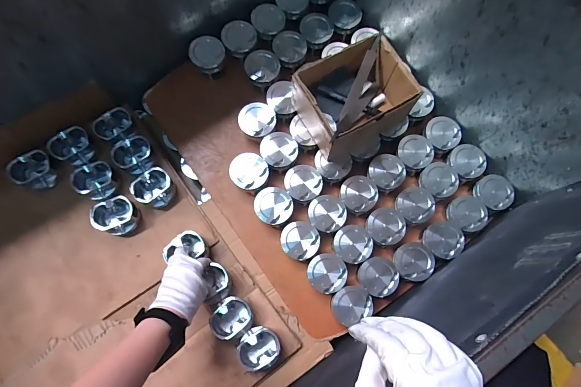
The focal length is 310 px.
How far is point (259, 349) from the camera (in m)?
0.566
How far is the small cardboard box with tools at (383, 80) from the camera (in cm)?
62.0
